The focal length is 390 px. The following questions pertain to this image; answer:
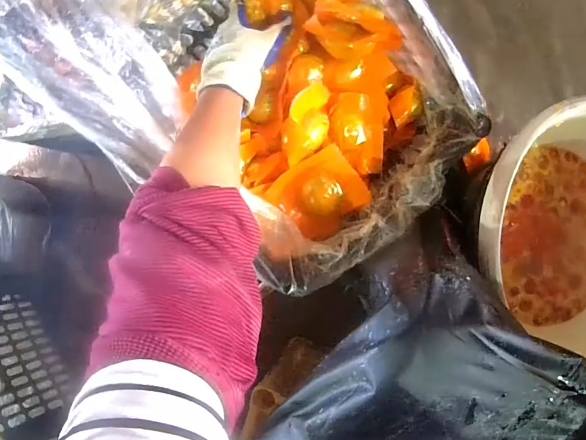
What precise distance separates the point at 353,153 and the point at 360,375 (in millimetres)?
247

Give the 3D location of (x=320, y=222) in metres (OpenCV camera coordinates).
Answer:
(0.031, 0.003, 0.445)

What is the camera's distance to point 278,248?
42.2 centimetres

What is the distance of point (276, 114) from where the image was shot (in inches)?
16.62

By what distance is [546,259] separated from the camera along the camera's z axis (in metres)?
0.488

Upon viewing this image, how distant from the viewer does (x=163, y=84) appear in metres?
0.384

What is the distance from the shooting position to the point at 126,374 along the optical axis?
15.1cm

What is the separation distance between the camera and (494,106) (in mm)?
643

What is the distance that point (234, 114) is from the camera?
1.075 feet

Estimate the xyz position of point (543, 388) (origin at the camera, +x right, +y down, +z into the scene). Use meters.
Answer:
(0.211, 0.138, 0.251)

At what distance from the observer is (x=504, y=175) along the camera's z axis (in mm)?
331

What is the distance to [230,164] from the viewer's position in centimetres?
30.2

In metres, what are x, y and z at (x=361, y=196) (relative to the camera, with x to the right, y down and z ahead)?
(0.078, -0.026, 0.436)
